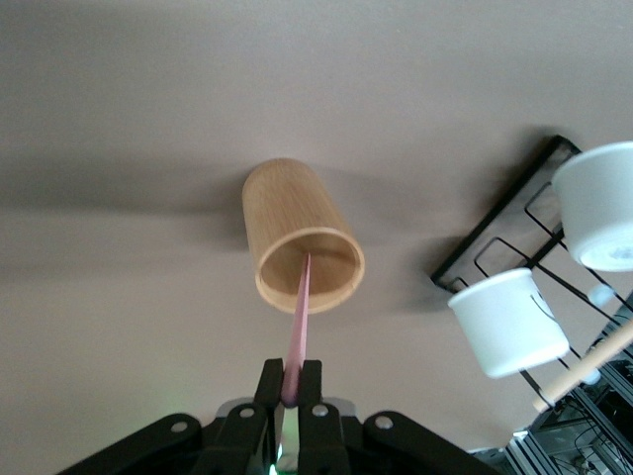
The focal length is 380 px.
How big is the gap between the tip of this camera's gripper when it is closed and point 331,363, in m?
0.410

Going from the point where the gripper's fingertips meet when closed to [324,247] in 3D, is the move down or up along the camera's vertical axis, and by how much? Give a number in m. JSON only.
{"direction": "up", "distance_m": 0.052}

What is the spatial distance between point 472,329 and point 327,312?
17.7cm

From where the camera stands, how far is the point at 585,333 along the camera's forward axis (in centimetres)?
68.7

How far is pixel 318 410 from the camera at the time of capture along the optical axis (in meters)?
0.117

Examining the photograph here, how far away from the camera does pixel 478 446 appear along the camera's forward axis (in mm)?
851

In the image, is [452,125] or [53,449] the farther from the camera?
[53,449]

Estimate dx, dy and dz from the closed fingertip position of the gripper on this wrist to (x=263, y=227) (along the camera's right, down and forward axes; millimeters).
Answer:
(-31, -69, 124)

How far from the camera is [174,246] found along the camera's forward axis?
0.386 meters

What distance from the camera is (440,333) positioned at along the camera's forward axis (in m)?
0.577

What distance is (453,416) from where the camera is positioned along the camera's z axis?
0.738 meters

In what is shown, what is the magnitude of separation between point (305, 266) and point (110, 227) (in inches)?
7.60

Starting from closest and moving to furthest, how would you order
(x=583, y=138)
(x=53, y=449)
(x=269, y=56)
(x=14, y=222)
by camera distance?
(x=269, y=56), (x=14, y=222), (x=583, y=138), (x=53, y=449)

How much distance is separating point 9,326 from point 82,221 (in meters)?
0.153

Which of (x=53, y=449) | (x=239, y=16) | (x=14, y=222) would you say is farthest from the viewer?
(x=53, y=449)

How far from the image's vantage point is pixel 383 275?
479 mm

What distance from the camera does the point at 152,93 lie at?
0.304 metres

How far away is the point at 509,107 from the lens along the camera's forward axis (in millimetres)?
389

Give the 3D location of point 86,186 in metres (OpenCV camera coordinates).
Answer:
(-0.203, -0.046, 0.332)

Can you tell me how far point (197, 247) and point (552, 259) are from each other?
1.562 feet

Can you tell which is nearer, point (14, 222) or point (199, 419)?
point (14, 222)

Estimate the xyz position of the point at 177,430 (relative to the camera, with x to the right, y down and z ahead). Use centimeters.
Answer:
(-3.9, 5.3, 10.6)

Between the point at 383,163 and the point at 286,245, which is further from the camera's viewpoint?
the point at 383,163

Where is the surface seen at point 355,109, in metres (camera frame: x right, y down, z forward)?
(0.034, -0.119, 0.351)

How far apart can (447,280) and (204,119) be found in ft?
1.155

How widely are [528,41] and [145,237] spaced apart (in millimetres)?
409

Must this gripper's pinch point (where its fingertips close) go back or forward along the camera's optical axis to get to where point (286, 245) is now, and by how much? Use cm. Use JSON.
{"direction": "forward", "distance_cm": 19.4}
